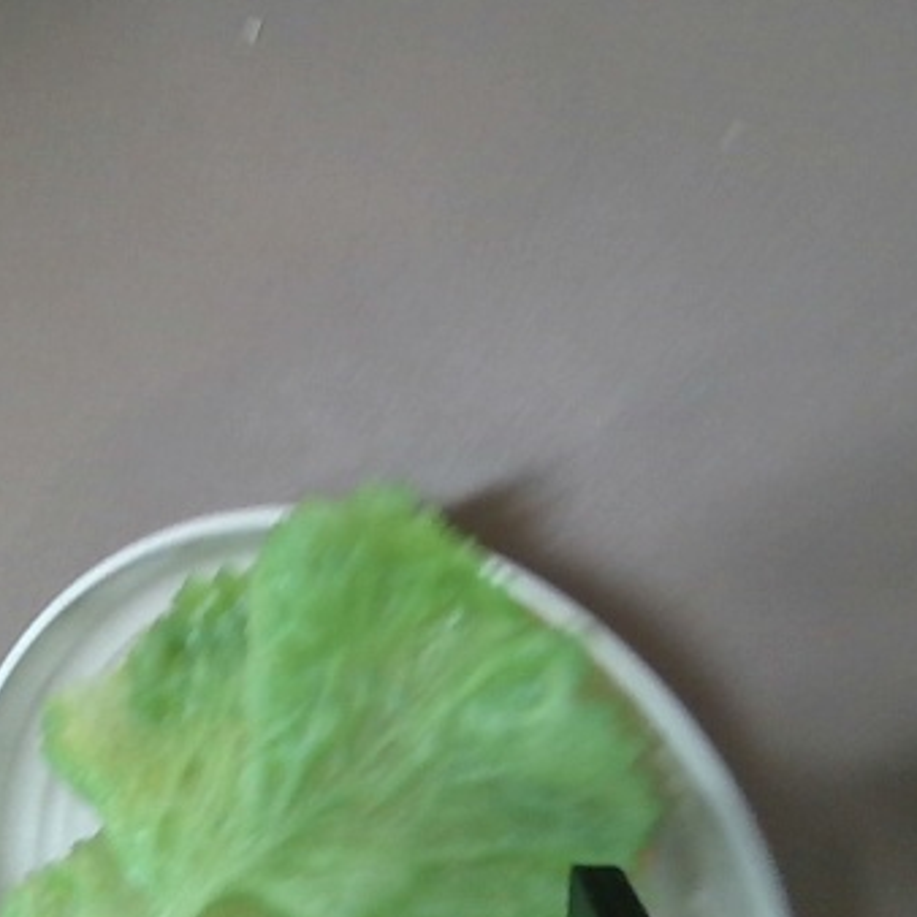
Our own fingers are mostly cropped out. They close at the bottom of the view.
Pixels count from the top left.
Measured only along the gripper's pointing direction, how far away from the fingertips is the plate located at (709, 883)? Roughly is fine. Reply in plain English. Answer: Along where the gripper points, the separation between its tips and the plate located at (709, 883) is 3 cm.
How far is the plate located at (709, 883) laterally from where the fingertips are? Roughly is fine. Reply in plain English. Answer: The lateral offset of the plate located at (709, 883) from the gripper fingertips is 8 cm right.
